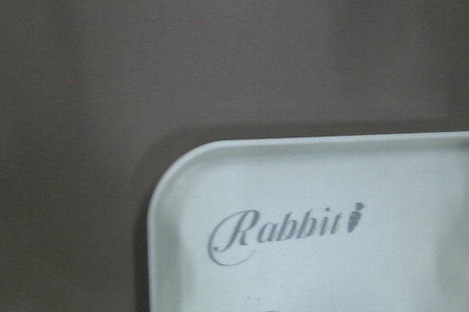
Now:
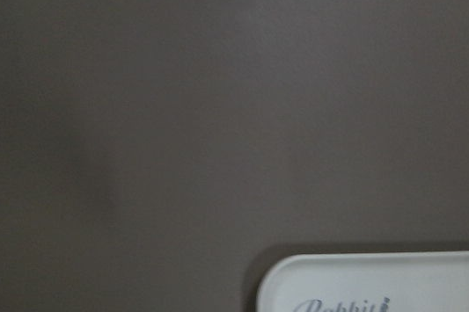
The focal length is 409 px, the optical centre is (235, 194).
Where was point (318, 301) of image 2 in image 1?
[254, 213]
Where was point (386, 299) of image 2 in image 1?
[359, 204]
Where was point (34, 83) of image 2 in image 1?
out of view
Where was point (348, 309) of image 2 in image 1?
[301, 222]
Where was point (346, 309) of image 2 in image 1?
[297, 222]
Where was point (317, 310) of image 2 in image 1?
[252, 226]
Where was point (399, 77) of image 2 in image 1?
out of view
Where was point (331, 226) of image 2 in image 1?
[272, 94]
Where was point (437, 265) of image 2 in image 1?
[435, 154]
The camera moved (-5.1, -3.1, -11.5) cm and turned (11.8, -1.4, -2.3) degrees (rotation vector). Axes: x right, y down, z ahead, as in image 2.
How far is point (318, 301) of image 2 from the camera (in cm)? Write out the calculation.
Same point in image 1: (254, 213)
Lens distortion: small
Without the rotation = (254, 213) rotated by (-11.8, 1.4, 2.3) degrees = (262, 301)
Disparity in x = 262 - 318 = -56 px
Pixels from centre = 262 - 235 = 27 px
Depth = (focal length * move right - pixels from centre * move ahead) / disparity = (409 * (-5.1) - 27 * (-11.5)) / (-56) = (-2085.9 - (-310.5)) / (-56) = -1775.4 / (-56) = 31.7 cm
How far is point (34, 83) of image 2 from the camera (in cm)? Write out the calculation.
Same point in image 1: out of view, so can't triangulate
Estimated depth ≈ 25.3 cm
